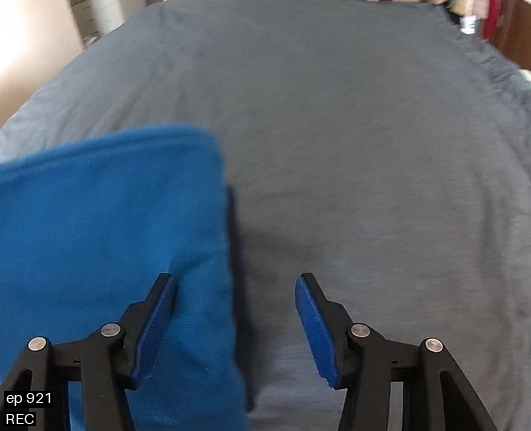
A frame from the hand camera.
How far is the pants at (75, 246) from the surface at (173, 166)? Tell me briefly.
About 2.9 inches apart.

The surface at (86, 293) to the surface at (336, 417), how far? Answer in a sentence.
It comes to 7.6 inches.

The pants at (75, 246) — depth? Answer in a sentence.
Its depth is about 4.6 inches.

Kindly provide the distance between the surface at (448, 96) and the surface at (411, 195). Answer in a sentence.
The distance is about 13.5 inches.

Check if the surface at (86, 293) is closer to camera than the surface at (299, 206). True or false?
true

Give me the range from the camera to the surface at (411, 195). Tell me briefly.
Roughly 10.8 inches.

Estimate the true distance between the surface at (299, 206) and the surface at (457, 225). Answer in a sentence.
It comes to 7.6 inches.

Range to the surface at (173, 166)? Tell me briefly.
About 5.7 inches from the camera.

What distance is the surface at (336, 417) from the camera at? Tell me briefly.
Estimated at 6.2 inches.

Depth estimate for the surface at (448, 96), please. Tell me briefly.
Roughly 16.6 inches from the viewpoint.

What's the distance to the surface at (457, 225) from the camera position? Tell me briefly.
Estimated at 10.0 inches.

